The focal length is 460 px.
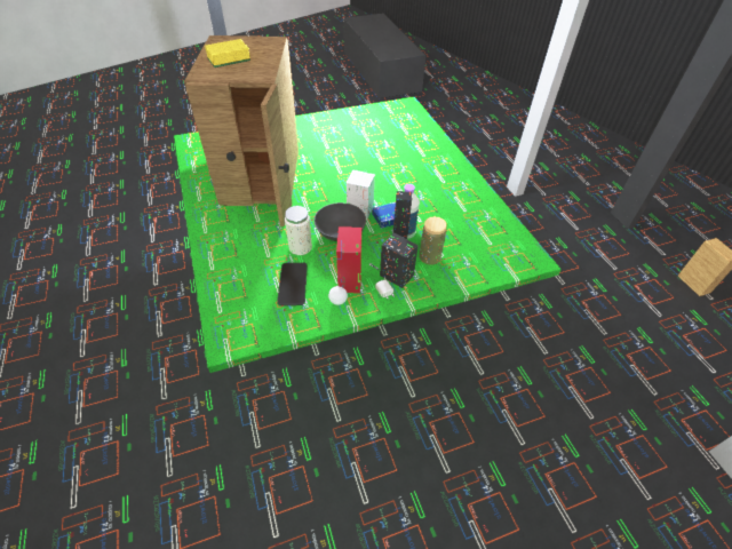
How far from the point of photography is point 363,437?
1.765m

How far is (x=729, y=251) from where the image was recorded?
212.4 centimetres

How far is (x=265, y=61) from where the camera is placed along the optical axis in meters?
1.343

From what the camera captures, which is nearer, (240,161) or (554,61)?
(240,161)

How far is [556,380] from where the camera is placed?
1.944m

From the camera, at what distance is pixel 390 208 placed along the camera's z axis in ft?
4.975

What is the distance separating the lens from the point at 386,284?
1302 mm

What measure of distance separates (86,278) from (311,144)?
4.428 feet

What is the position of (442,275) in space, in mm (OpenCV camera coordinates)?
(223, 2, 1363)

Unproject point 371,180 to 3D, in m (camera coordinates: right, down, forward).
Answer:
(0.016, -0.294, 1.449)

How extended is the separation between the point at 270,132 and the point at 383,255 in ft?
1.472

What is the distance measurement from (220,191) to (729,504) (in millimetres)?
2056

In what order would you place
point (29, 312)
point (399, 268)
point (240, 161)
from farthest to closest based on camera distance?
point (29, 312)
point (240, 161)
point (399, 268)

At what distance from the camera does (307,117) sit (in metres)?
1.942

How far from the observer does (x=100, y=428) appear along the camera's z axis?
1.770 meters

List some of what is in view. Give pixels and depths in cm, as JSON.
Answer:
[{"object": "jar", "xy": [299, 230], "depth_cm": 132.5}, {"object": "box", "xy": [349, 259], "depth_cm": 120.7}]

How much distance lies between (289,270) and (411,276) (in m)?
0.352

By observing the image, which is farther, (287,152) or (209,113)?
(287,152)
